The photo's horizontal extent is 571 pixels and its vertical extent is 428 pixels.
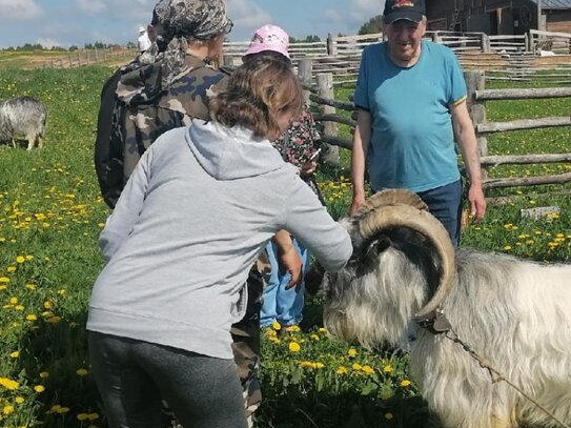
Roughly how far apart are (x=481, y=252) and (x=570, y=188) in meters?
6.30

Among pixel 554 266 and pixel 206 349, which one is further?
pixel 554 266

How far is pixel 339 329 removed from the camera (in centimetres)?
422

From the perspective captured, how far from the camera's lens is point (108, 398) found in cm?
302

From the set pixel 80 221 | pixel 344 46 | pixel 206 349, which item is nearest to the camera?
pixel 206 349

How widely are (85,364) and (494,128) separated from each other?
639cm

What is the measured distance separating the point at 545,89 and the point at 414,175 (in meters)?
5.98

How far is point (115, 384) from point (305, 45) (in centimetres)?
3017

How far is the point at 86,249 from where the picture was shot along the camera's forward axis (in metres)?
7.42

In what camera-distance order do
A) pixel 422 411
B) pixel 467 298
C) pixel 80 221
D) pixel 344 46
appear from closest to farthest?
pixel 467 298 < pixel 422 411 < pixel 80 221 < pixel 344 46

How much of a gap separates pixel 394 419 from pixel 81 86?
2087 cm

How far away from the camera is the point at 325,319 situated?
14.1 ft

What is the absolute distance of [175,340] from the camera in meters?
2.79

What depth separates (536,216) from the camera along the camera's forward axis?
849 centimetres

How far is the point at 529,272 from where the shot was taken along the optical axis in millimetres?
3947

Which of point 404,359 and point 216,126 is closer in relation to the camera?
point 216,126

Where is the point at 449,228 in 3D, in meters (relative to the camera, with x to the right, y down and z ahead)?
(1.03, 0.09, 5.00)

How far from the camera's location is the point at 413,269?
13.1ft

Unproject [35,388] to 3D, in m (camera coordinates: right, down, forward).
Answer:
(-1.28, 0.90, 4.44)

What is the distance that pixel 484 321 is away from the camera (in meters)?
3.87

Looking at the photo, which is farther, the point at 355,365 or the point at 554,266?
the point at 355,365

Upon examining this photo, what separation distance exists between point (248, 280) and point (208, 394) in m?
0.82

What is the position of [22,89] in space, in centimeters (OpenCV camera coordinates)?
(-672, -322, 2182)
